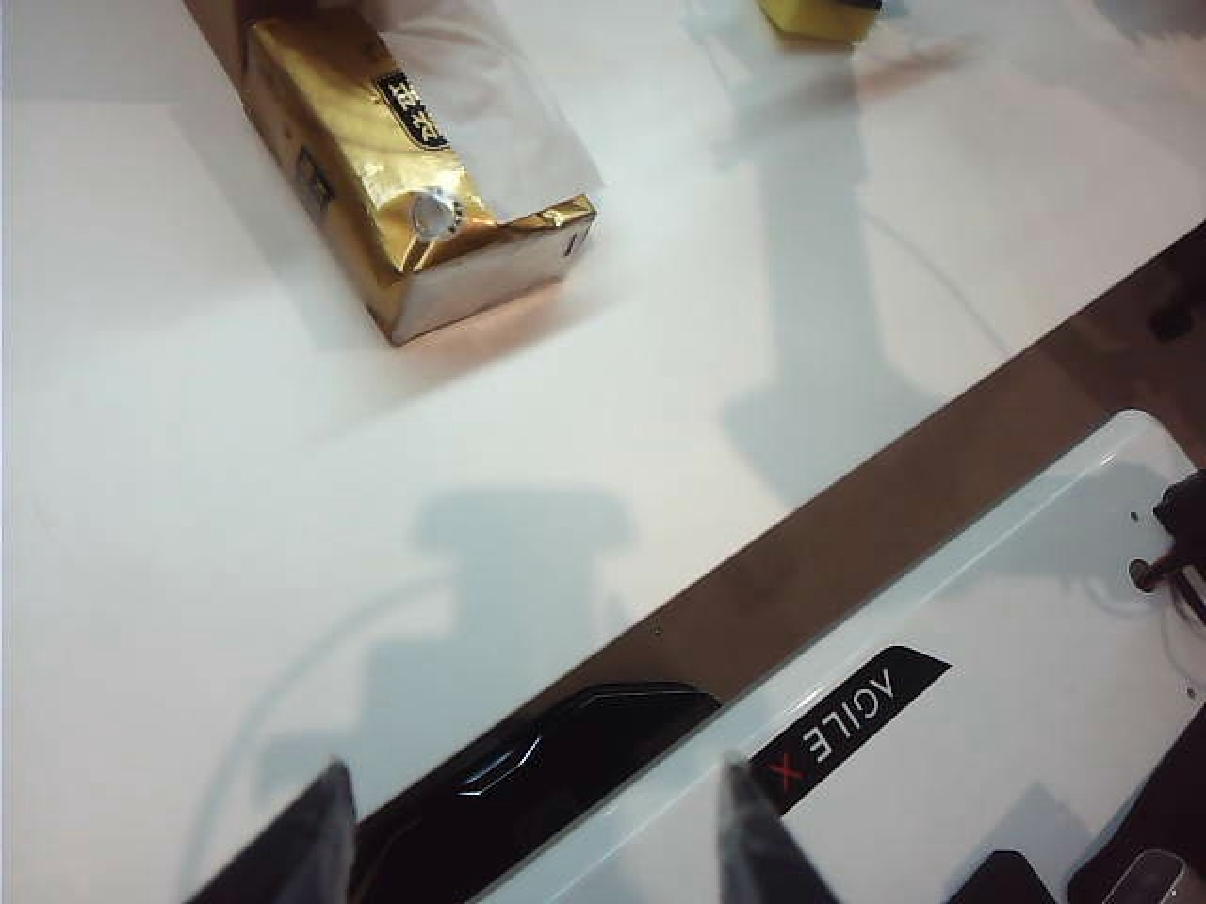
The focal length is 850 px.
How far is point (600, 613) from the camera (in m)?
0.382
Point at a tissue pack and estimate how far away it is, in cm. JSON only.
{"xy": [336, 108], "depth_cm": 35.6}
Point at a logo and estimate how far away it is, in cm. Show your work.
Pixel: (805, 754)
Edges: (827, 696), (865, 740)
Size in the image = √((865 - 827)² + (740 - 696)²) = 58 px
Actual size ≈ 2.7 cm
Distance from the camera = focal length · actual size / size in the image = 850 · 2.7 / 58 = 39.6 cm
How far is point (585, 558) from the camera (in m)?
0.389
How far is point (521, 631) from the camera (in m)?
0.367
